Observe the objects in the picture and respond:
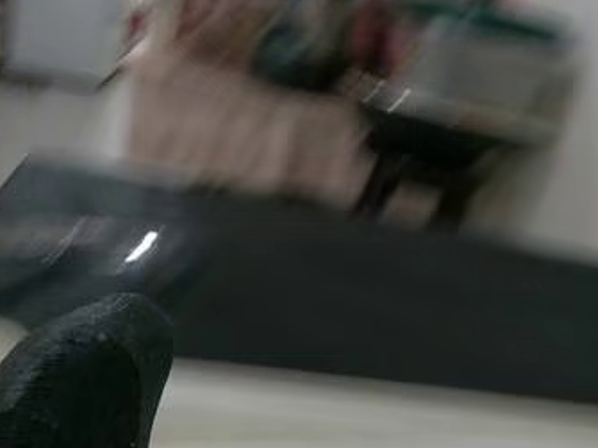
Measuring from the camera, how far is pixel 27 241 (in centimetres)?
61.5

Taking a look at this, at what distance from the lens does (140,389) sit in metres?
0.089

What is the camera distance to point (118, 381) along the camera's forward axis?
83 mm

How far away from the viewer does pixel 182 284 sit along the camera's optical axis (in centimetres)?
60.0

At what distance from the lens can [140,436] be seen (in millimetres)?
89

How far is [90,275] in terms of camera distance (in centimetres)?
58.1

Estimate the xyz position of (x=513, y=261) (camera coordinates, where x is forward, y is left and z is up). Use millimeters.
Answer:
(846, -254, -45)

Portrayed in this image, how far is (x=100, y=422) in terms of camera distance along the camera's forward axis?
7.8 cm

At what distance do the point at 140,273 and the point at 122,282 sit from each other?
2.4 cm

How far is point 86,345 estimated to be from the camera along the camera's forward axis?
81mm

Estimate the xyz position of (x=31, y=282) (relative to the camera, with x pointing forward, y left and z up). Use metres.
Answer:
(0.549, 0.196, -0.044)

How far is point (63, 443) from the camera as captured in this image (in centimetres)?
7.0

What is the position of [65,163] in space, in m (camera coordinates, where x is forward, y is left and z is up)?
(0.834, 0.260, 0.067)
